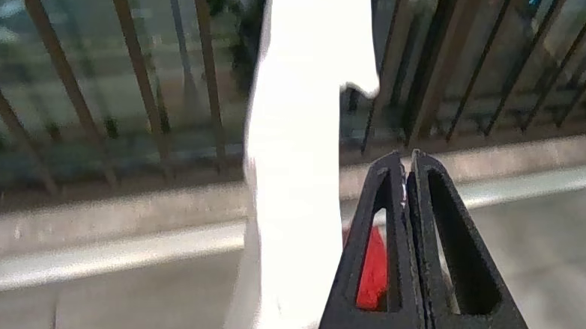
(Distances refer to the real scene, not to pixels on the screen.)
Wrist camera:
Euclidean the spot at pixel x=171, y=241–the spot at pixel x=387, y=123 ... 648 millimetres.
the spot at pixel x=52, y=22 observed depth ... 921 millimetres.
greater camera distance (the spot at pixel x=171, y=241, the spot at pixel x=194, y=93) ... The spot at pixel x=171, y=241.
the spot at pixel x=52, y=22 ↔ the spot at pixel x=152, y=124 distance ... 288 millimetres.
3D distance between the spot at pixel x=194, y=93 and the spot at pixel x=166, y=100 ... 61 millimetres.
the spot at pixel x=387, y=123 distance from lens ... 1311 millimetres.
